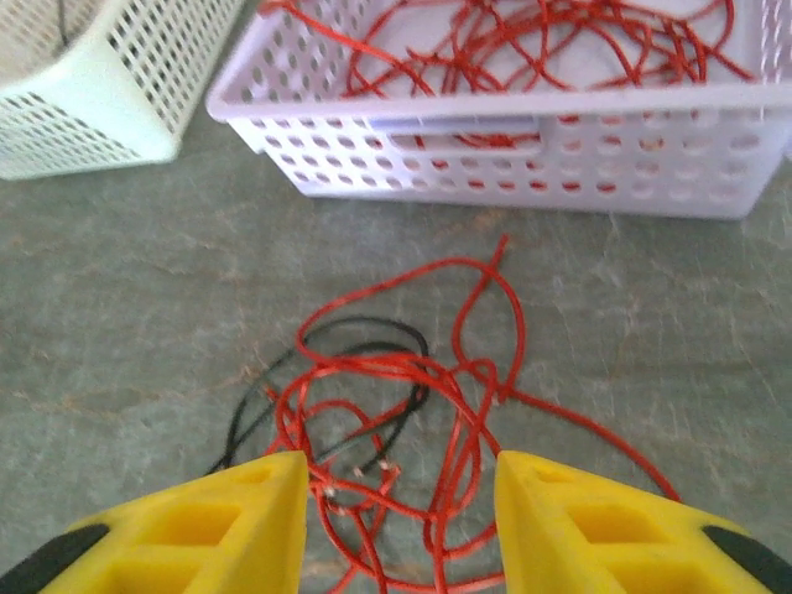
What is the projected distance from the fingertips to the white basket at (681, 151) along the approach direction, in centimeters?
11.5
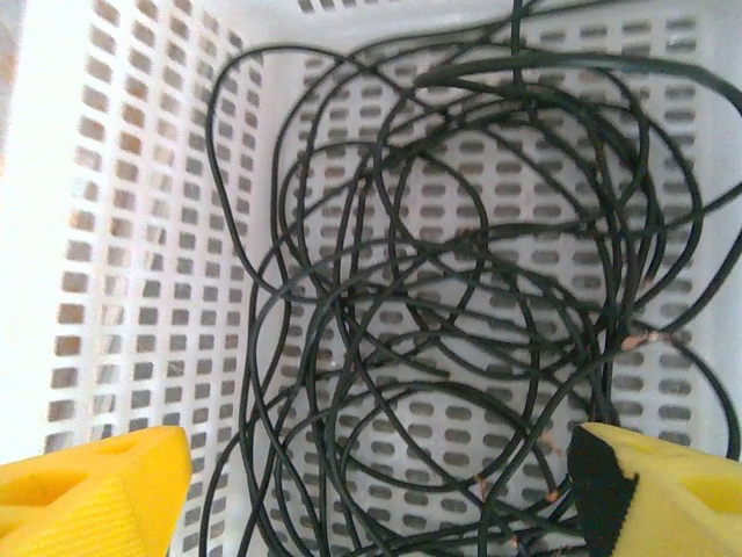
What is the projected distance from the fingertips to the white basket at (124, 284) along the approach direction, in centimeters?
7.8
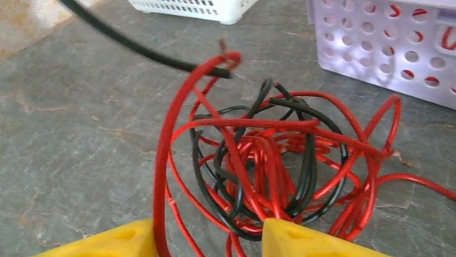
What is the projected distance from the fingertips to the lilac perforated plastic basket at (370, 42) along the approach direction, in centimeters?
14.4
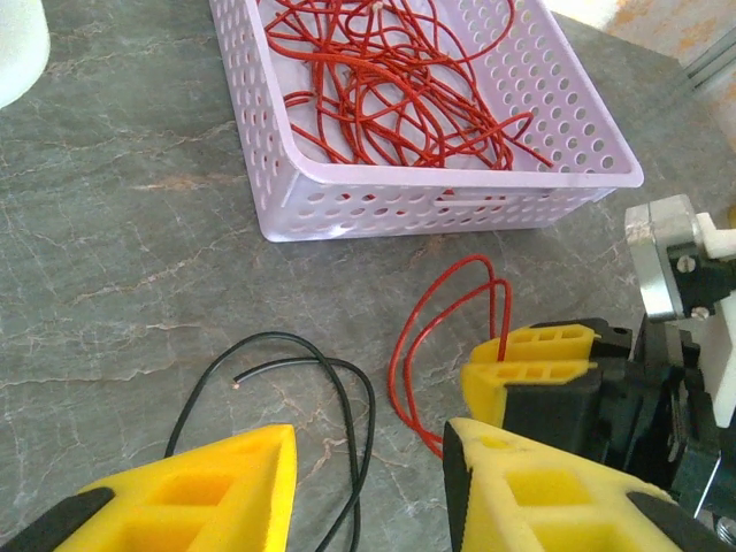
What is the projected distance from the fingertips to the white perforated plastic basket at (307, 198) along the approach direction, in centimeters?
13.9
